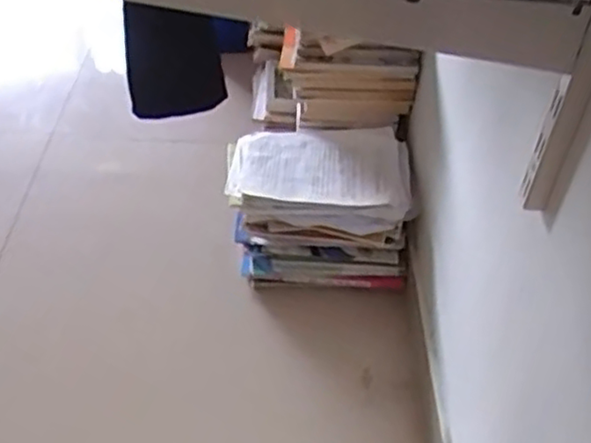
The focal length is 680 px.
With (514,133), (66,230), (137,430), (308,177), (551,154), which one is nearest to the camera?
(551,154)

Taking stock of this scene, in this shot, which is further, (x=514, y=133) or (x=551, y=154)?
(x=514, y=133)

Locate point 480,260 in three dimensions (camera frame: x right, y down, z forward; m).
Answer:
(0.279, 0.059, 1.027)

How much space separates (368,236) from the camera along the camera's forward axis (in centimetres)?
126.8

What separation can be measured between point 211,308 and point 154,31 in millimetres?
536

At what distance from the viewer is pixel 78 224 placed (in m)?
1.43

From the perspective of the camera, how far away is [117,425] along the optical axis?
1160 millimetres

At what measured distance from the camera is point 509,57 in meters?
0.57

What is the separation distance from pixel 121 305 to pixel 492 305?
689mm

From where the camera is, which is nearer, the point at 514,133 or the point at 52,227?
the point at 514,133

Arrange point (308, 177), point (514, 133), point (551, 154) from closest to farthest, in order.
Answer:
point (551, 154) → point (514, 133) → point (308, 177)

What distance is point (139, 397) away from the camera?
1.19m

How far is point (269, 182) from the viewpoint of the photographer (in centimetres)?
127.8

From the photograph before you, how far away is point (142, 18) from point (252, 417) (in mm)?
657

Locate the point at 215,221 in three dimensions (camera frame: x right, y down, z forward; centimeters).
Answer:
(-16.1, 0.0, 140.2)

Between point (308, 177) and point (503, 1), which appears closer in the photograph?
point (503, 1)

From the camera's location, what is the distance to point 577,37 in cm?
53.2

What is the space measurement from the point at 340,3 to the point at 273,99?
107.5 cm

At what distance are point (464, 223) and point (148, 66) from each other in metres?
0.54

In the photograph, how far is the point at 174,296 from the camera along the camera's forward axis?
130.9 centimetres

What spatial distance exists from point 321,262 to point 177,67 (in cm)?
47.6

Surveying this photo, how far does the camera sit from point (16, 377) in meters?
1.21

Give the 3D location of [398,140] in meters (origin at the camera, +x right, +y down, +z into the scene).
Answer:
(0.215, -0.169, 1.408)
